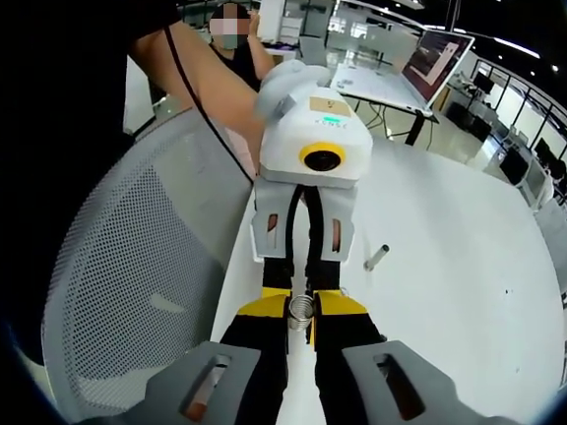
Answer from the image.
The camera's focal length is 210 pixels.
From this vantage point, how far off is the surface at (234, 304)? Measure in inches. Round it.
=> That's 10 inches.
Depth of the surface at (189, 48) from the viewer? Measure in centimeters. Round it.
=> That's 18 centimeters.
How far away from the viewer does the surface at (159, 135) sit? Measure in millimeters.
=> The surface at (159, 135) sits about 200 millimeters away.
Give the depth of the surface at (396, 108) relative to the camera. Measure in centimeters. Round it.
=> It's about 40 centimeters away.
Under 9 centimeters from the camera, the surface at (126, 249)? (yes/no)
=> No.
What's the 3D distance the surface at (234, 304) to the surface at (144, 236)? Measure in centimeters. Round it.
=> Close to 14 centimeters.
